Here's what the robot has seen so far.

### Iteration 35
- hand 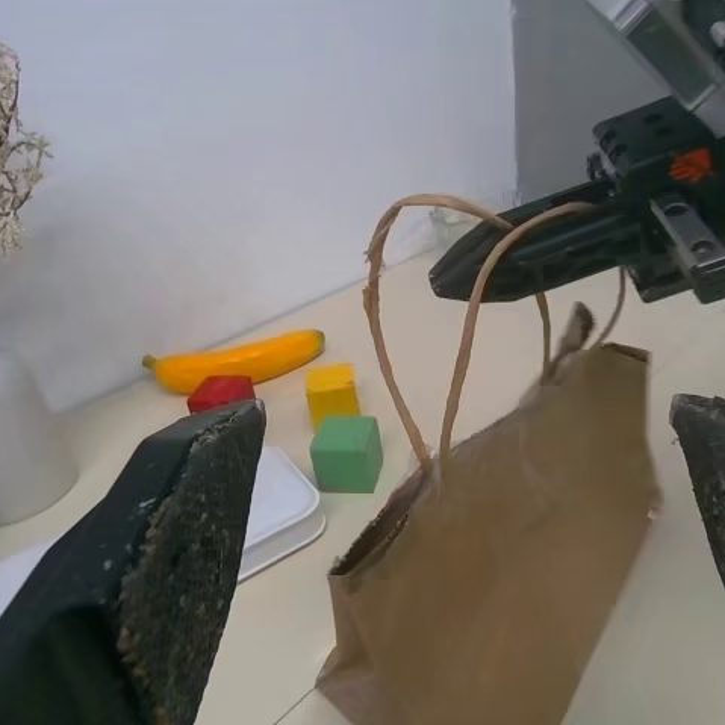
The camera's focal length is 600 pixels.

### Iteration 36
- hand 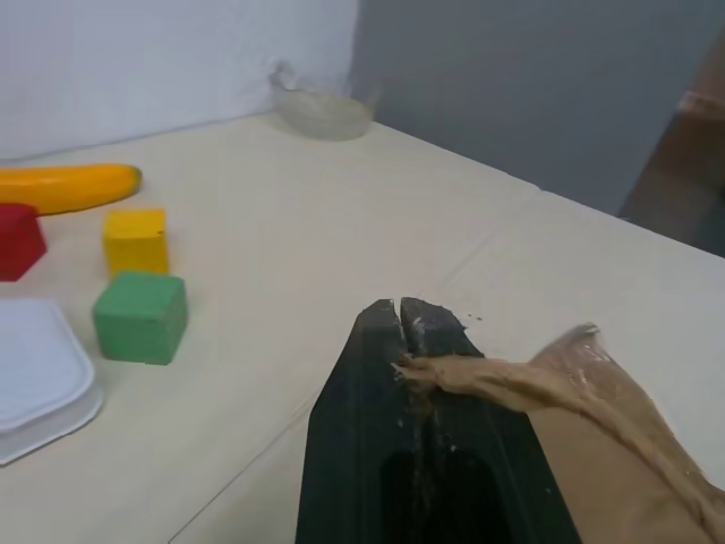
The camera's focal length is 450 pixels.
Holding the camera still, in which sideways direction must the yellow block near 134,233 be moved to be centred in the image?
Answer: Right.
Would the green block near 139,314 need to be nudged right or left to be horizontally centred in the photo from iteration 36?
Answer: Right.
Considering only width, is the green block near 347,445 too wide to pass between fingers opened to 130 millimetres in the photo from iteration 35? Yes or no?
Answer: No.
